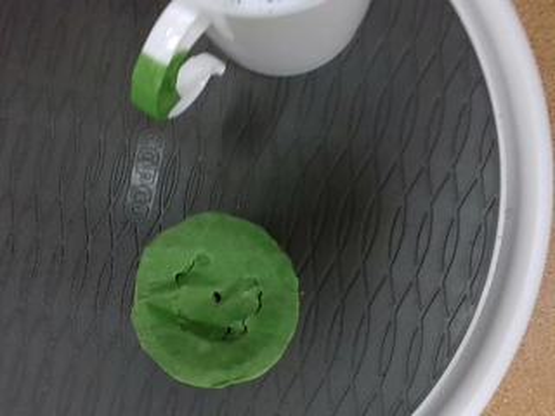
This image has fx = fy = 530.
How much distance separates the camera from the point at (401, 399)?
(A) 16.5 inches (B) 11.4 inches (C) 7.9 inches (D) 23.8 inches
C
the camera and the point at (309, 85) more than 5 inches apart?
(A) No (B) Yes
B
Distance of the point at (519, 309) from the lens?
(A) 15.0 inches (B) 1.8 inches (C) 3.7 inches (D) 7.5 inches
D
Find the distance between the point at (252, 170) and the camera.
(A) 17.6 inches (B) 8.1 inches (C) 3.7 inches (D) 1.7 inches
B
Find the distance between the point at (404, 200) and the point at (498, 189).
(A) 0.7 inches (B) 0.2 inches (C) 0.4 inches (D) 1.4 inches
D
